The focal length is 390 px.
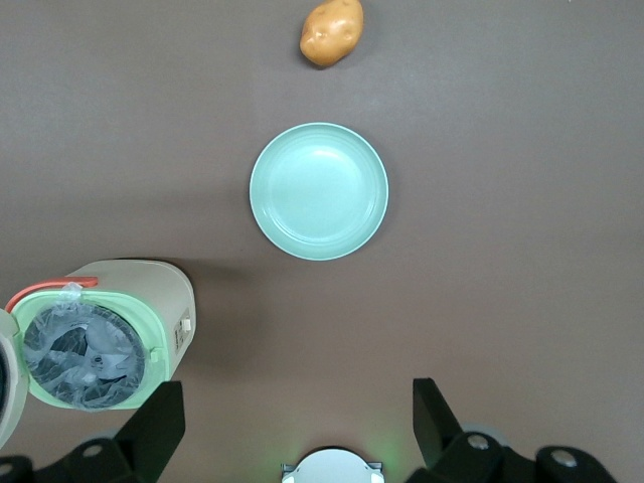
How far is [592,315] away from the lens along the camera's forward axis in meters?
0.65

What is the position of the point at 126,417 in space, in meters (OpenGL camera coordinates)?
(-0.357, -0.313, -0.686)

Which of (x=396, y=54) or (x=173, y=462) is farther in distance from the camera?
(x=173, y=462)

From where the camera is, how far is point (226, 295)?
62.6cm

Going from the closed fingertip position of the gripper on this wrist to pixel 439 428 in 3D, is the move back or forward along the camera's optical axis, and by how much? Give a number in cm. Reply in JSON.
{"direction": "back", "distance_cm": 5.0}

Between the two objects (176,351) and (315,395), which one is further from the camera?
(315,395)

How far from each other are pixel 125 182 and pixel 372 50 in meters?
0.41

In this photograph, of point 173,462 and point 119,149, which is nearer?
point 119,149

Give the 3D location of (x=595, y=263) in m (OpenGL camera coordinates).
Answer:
(0.435, -0.034, -0.622)

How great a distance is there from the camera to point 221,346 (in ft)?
2.14

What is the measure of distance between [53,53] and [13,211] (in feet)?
0.80

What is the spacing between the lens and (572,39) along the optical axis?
1.752 feet

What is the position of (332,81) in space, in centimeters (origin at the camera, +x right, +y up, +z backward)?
(0.9, 22.7, -54.4)

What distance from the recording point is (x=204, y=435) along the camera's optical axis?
27.53 inches

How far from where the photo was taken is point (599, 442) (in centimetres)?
71.6

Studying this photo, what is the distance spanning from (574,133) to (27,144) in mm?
802

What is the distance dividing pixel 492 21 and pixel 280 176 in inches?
14.28

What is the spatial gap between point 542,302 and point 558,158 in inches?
9.22

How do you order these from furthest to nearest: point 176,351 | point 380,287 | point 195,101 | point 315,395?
point 315,395 > point 380,287 > point 195,101 > point 176,351

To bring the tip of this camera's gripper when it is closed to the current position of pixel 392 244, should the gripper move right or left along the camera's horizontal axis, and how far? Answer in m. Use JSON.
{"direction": "right", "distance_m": 0.114}

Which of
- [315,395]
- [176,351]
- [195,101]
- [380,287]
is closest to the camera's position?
[176,351]

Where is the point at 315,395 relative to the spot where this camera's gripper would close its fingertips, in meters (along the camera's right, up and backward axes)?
(-0.010, -0.217, -0.525)

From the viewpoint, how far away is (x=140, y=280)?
1.660 ft

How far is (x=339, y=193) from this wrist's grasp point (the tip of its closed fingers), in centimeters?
44.1

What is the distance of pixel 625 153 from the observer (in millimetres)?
576

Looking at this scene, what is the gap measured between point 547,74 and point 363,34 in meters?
0.27

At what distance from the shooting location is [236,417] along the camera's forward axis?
0.69 metres
